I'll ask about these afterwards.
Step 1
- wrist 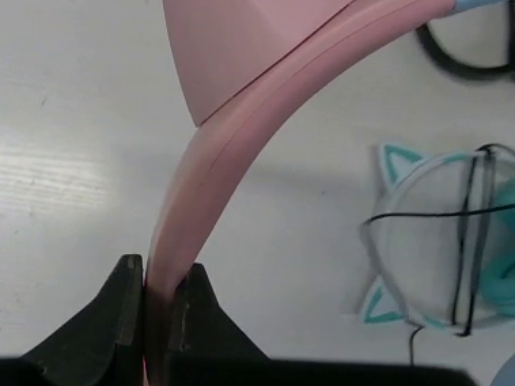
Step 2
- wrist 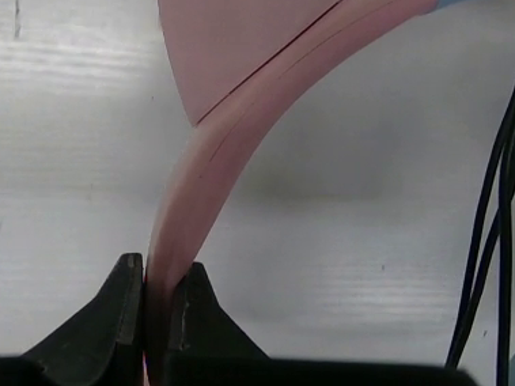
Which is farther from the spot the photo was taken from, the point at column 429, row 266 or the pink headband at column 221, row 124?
The point at column 429, row 266 sits farther back.
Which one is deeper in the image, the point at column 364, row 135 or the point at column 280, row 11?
It's the point at column 364, row 135.
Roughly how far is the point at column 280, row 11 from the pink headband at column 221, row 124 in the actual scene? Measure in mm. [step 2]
Roughly 26mm in a straight line.
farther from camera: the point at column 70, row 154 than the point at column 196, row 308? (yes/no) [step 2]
yes
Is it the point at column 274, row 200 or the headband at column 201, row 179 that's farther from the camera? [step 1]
The point at column 274, row 200 is more distant.
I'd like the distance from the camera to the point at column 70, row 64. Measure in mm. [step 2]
About 236mm.
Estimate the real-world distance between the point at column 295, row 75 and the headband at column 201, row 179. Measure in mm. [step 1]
That's roughly 27mm.
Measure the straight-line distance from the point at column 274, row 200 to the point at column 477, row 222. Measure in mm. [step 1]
Estimated: 204mm.
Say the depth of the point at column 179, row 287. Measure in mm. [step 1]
That's 113mm.
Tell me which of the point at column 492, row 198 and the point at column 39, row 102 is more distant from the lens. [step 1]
The point at column 492, row 198.
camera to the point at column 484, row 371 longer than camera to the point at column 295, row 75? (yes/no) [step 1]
yes
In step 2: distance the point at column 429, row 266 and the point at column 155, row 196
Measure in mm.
roughly 147mm
